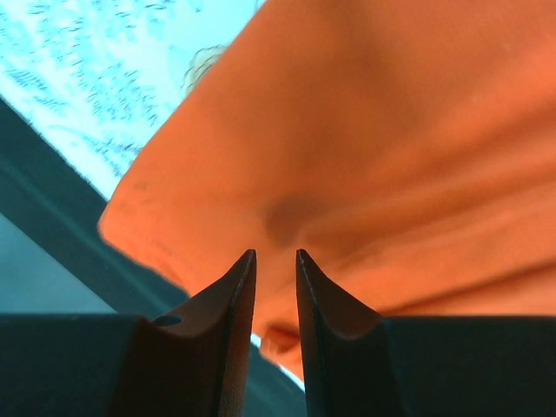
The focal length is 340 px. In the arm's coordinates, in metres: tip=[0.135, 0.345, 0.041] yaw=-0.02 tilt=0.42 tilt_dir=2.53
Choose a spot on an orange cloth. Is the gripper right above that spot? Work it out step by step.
Orange cloth: at (375, 136)
Where the gripper would land: (290, 228)
Gap right in the picture ≈ 0.032 m
Gap up in the picture ≈ 0.053 m
Picture right, in the arm's axes = (cos(yaw), sin(yaw)) = (cos(-0.02), sin(-0.02)) = (1.000, -0.020)
Picture up, in the arm's axes = (-sin(yaw), cos(yaw)) = (0.020, 1.000)
Move = gap right × picture right + gap up × picture up = 0.032 × (1.000, -0.020) + 0.053 × (0.020, 1.000) = (0.033, 0.052) m
Goal = tip + move = (0.135, 0.345) + (0.033, 0.052) = (0.168, 0.397) m
Length of the move = √(0.033² + 0.052²) = 0.062 m
Lined up (within 0.02 m)? 0.062 ≥ 0.02, so no
